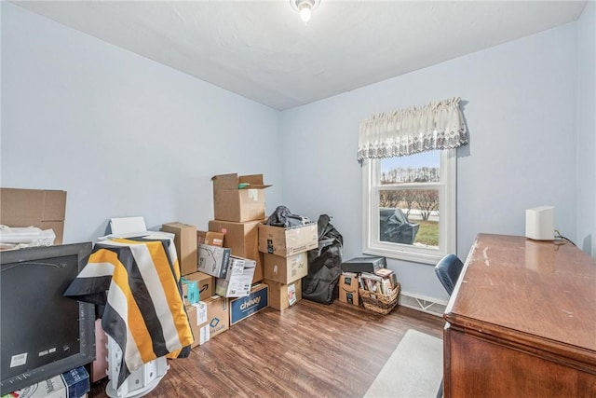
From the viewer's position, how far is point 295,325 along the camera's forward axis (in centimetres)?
229

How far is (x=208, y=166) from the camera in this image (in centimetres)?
274

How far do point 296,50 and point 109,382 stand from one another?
277cm

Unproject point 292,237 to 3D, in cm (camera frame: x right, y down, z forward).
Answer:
(-5, 39, 252)

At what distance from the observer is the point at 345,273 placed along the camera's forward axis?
9.05 feet

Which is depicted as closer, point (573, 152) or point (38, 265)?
point (38, 265)

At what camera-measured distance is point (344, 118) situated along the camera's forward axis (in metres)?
3.04

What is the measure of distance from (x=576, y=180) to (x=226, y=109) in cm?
326

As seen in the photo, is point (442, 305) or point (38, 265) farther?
point (442, 305)

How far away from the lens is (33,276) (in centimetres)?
119

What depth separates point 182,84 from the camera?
8.16 ft

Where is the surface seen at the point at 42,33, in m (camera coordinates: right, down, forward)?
(-1.77, -1.15, 1.70)

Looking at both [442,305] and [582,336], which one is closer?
[582,336]

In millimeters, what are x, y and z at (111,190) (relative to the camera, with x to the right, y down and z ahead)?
(-1535, -69, 2018)

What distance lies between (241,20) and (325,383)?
8.28 feet

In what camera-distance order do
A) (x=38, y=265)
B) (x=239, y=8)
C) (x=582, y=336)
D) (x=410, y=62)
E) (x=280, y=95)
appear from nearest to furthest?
(x=582, y=336) → (x=38, y=265) → (x=239, y=8) → (x=410, y=62) → (x=280, y=95)

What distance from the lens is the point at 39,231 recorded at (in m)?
1.43

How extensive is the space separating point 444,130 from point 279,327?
237 cm

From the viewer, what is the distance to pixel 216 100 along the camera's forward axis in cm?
280

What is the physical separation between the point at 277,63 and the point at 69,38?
1.59 m

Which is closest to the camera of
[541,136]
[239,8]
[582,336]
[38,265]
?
[582,336]

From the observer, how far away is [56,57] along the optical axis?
1.76 metres

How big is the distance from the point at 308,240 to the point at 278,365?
48.4 inches
